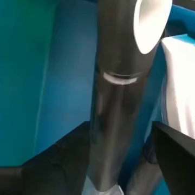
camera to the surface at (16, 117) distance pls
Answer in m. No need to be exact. 0.18
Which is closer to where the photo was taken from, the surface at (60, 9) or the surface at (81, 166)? surface at (81, 166)
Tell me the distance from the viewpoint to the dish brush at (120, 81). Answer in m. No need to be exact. 0.08
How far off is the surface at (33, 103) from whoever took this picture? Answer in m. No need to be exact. 0.20
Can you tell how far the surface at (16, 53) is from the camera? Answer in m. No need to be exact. 0.15
